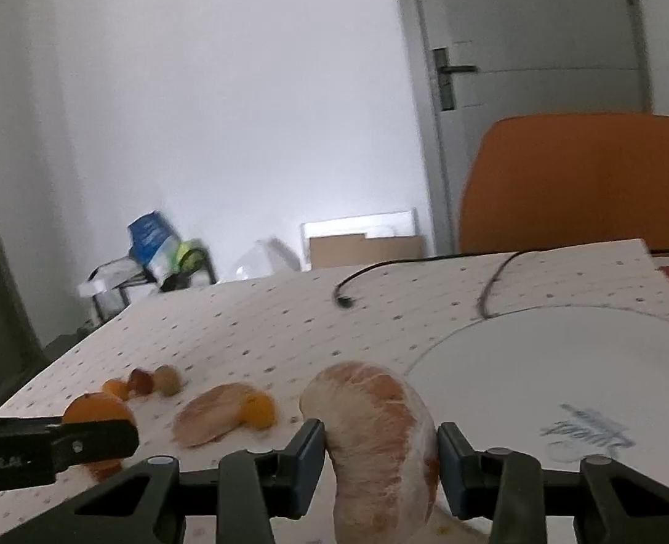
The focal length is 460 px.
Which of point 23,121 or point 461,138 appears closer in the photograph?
point 461,138

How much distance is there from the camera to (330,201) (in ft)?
6.112

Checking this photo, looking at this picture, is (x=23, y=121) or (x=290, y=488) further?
(x=23, y=121)

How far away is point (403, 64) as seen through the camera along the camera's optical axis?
5.248ft

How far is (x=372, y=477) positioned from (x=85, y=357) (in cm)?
50.6

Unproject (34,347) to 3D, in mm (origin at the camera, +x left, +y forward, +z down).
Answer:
(1918, 2445, 411)

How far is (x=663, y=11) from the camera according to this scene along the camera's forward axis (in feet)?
3.440

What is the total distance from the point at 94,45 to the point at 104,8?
0.196 metres

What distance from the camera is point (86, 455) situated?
15.8 centimetres

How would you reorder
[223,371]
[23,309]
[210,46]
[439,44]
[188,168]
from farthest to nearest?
[23,309] → [188,168] → [210,46] → [439,44] → [223,371]

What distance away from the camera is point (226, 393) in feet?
1.074

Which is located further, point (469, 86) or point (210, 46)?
point (210, 46)

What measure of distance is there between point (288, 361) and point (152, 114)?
193.0 cm

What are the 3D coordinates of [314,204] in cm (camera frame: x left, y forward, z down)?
(8.5, 188.7, -27.6)

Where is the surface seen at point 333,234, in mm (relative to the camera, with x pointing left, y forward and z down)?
(3, 1860, -152)

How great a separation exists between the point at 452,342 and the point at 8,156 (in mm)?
2970

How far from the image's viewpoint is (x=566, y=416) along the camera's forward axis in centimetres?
24.1

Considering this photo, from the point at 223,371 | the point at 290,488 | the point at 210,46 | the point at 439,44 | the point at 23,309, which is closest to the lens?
the point at 290,488

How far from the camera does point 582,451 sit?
0.211 m

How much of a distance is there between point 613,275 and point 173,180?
196.2cm

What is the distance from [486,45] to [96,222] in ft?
6.681

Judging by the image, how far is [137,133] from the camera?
6.537 ft

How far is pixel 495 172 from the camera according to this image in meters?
0.665
